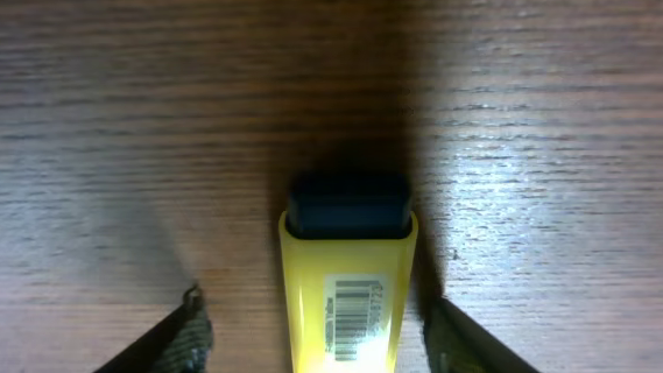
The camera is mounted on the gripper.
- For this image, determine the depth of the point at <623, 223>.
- 3in
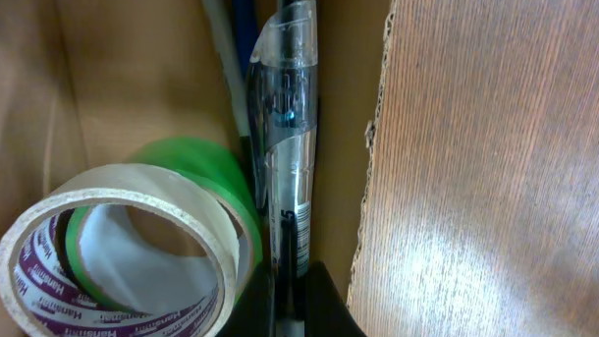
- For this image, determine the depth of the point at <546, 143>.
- 8in
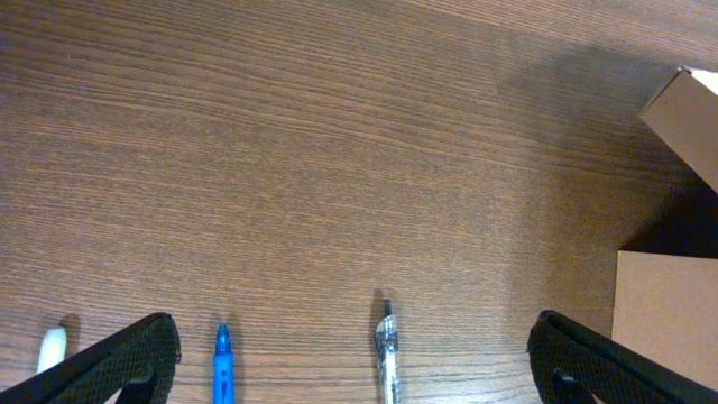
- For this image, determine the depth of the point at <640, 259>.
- 10in
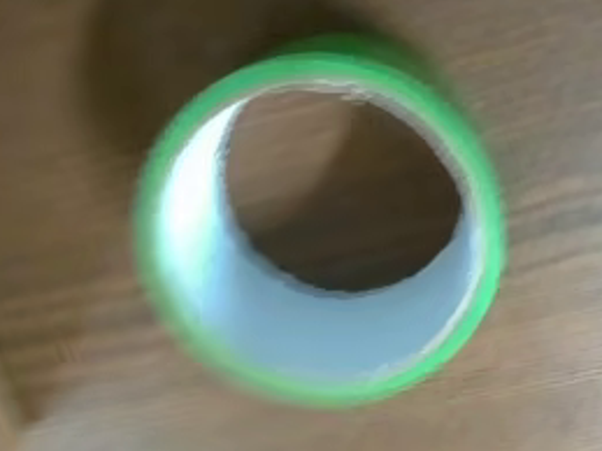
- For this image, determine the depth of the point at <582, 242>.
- 9in
